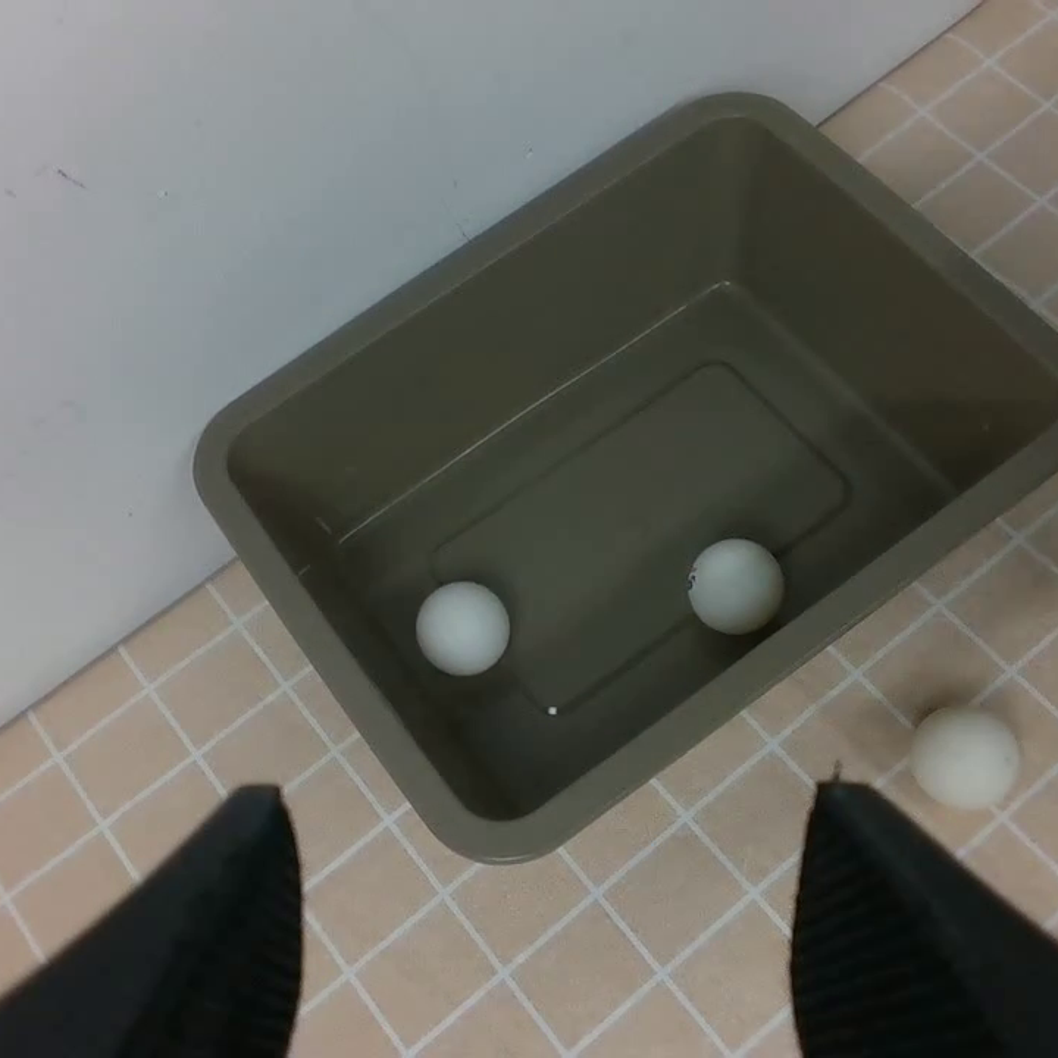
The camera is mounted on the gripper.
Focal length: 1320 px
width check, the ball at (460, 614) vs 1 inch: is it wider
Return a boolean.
true

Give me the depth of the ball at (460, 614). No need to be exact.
roughly 21 inches

